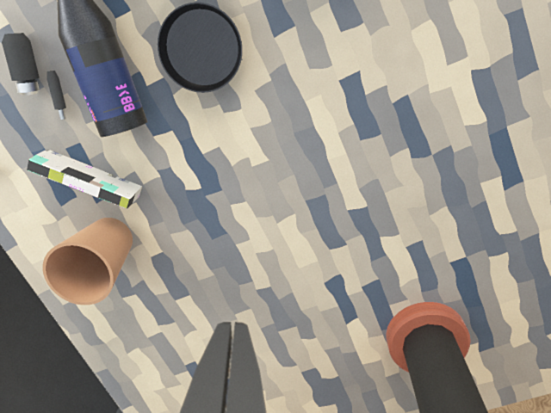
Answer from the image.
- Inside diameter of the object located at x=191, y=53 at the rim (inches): 3.0 inches
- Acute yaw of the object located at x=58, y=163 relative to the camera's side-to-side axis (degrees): 22 deg
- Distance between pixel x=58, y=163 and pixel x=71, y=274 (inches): 4.5 inches
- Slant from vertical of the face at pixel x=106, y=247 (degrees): 7 deg
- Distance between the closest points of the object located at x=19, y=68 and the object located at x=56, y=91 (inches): 0.3 inches
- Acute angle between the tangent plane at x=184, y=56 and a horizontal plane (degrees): 0 deg
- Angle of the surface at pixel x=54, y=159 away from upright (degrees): 0 deg
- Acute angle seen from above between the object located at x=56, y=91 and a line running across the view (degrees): 85 deg
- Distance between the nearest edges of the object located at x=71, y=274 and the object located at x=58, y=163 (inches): 1.2 inches
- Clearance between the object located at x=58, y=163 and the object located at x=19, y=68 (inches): 2.3 inches
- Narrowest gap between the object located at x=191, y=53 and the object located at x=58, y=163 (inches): 4.6 inches
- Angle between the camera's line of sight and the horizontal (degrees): 68 deg
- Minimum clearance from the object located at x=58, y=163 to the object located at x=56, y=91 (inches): 1.5 inches
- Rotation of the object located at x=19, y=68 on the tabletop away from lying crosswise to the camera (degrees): 87 deg
